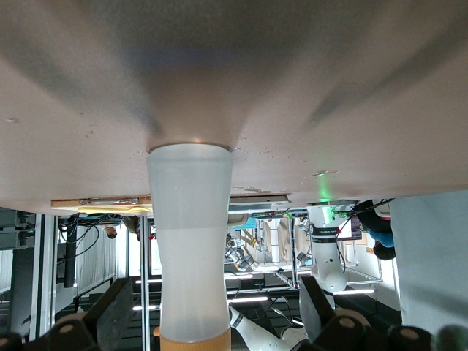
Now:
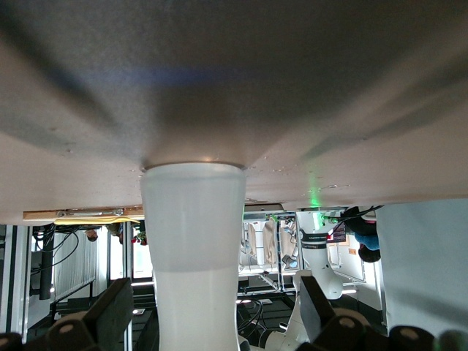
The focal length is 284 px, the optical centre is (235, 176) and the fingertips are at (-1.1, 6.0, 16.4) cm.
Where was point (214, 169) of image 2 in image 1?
[203, 149]
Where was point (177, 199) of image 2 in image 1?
[174, 180]
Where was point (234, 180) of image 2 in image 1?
[221, 161]
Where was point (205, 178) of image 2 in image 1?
[196, 159]
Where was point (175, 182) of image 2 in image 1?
[172, 163]
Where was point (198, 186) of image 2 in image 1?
[191, 167]
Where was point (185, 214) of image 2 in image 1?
[181, 196]
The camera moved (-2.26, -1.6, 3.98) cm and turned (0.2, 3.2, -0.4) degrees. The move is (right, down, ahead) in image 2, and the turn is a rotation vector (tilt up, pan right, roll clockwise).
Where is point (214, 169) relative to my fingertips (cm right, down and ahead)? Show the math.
In image 1: (203, 149)
Lens distortion: small
Corrected for the turn = (203, 149) rotated by (-0.2, -3.2, 0.4) degrees = (187, 150)
Parallax in x = 187 − 214 = -27 px
Pixels from centre = 187 − 235 = -48 px
Depth = (focal length × move right − pixels from centre × move ahead) ÷ parallax = (284 × (-2.26) − (-48) × 3.98) ÷ (-27) = (-641.84 − (-191.04)) ÷ (-27) = -450.8 ÷ (-27) = 16.7 cm
Right of the camera = (x − centre x) × depth ÷ focal length = (214 − 235) × 16.7 ÷ 284 = -1.2 cm
Down from the camera = (y − centre y) × depth ÷ focal length = (169 − 176) × 16.7 ÷ 284 = -0.4 cm
Offset = (right, down, depth) − fingertips = (-1.2, -0.4, 16.7) − (-1.1, 6.0, 16.4) = (-0.1, -6.4, 0.3) cm
If I closed now, would that point be between the fingertips? no
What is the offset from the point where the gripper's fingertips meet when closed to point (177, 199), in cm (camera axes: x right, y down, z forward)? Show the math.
In image 1: (174, 180)
Lens distortion: small
Corrected for the turn = (174, 180) rotated by (-0.2, -3.2, 0.4) degrees = (157, 181)
Parallax in x = 157 − 177 = -20 px
Pixels from centre = 157 − 235 = -78 px
Depth = (focal length × move right − pixels from centre × move ahead) ÷ parallax = (284 × (-2.26) − (-78) × 3.98) ÷ (-20) = (-641.84 − (-310.44)) ÷ (-20) = -331.4 ÷ (-20) = 16.6 cm
Right of the camera = (x − centre x) × depth ÷ focal length = (177 − 235) × 16.6 ÷ 284 = -3.4 cm
Down from the camera = (y − centre y) × depth ÷ focal length = (199 − 176) × 16.6 ÷ 284 = 1.3 cm
Offset = (right, down, depth) − fingertips = (-3.4, 1.3, 16.6) − (-1.1, 6.0, 16.4) = (-2.3, -4.7, 0.2) cm
If I closed now, would that point be between the fingertips? no
